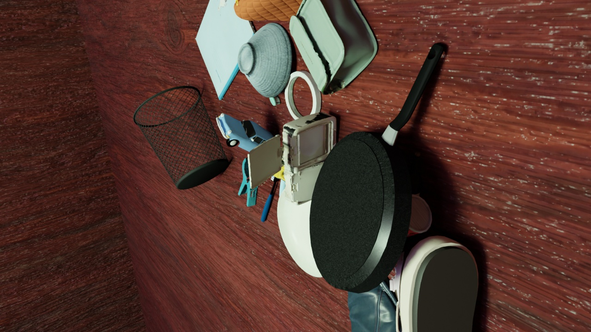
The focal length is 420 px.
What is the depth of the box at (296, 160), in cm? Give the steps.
Opposite edges: (300, 117), (300, 203)
Actual size: about 13.7 cm
Size in pixels = 203 - 117 = 86 px
Distance from the camera = focal length * actual size / size in pixels = 420 * 13.7 / 86 = 66.9 cm
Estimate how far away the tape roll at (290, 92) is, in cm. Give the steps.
Opposite edges: (299, 70), (299, 118)
Actual size: about 8.5 cm
Size in pixels = 118 - 70 = 48 px
Distance from the camera = focal length * actual size / size in pixels = 420 * 8.5 / 48 = 74.4 cm
